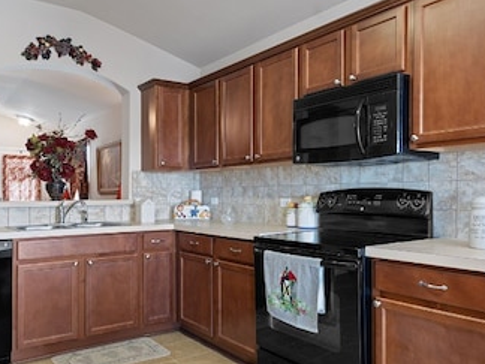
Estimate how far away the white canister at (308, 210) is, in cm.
328.5
